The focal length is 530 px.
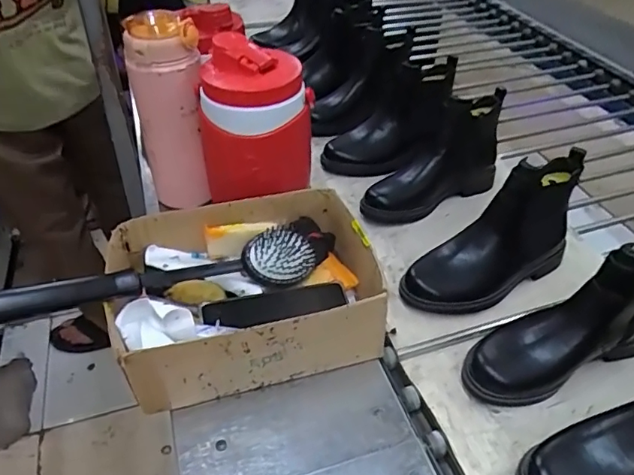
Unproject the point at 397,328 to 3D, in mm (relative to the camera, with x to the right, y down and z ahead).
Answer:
(100, 114, 666)

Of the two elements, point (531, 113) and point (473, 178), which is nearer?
point (473, 178)

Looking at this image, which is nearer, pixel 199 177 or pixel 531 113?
pixel 199 177

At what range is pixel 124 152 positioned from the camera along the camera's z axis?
2.942 ft

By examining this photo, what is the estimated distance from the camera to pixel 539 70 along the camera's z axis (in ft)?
3.981

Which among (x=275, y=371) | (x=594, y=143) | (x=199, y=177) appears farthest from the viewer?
(x=594, y=143)

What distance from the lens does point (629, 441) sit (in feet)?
1.610

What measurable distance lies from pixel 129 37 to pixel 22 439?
1.098 meters

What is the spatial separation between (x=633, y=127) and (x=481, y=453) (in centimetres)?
80.0

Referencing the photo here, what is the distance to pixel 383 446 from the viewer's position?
518mm

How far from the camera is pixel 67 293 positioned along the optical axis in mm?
508

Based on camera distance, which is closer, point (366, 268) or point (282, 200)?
point (366, 268)

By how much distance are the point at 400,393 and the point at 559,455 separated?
169mm

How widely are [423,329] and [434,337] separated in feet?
0.058

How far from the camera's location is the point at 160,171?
78.2 cm

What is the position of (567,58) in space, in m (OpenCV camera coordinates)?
(0.598, -0.428, 1.267)

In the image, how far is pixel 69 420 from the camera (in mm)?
1335

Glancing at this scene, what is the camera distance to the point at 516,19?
57.39 inches

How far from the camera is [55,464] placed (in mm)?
1269

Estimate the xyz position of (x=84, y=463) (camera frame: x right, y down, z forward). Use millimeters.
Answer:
(-559, 542, 1275)

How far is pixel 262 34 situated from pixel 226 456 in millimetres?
981

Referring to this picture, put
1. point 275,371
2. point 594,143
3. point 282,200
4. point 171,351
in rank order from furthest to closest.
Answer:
1. point 594,143
2. point 282,200
3. point 275,371
4. point 171,351

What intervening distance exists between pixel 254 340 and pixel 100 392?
1049 millimetres
